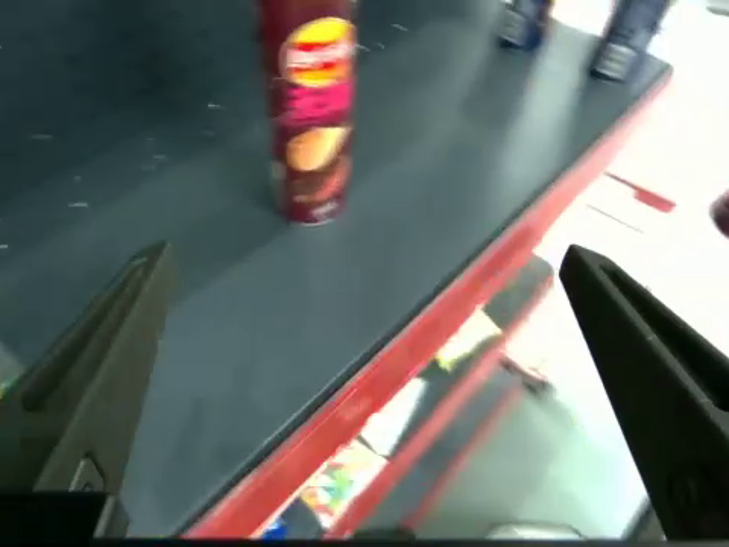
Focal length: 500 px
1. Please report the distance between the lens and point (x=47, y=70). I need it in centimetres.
36.2 centimetres
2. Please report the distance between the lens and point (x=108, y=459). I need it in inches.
3.2 inches
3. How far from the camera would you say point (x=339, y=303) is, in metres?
0.393 metres
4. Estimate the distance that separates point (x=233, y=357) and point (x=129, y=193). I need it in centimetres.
22.1 centimetres
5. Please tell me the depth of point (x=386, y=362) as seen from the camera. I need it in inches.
14.5 inches
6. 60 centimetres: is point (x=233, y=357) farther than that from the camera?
nope
